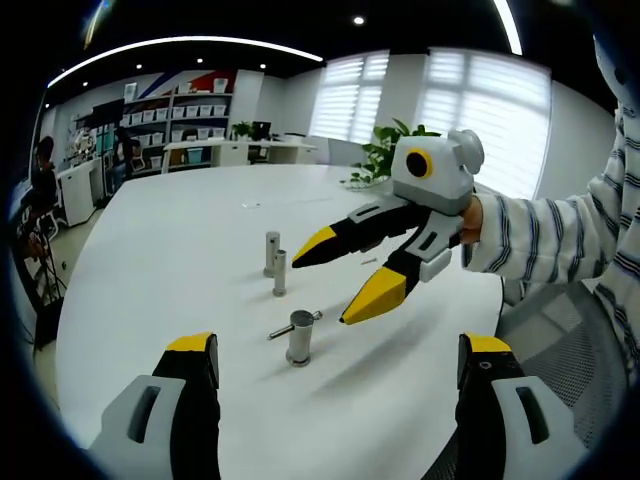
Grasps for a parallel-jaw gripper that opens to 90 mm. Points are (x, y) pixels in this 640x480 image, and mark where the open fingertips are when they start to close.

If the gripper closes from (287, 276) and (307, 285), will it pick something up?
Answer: No

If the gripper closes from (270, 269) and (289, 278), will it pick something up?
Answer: Yes

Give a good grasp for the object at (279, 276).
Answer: [[271, 266], [289, 281]]

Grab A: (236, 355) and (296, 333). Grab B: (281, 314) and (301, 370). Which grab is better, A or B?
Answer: B

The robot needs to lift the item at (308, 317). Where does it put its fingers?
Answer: [[288, 315], [295, 370]]

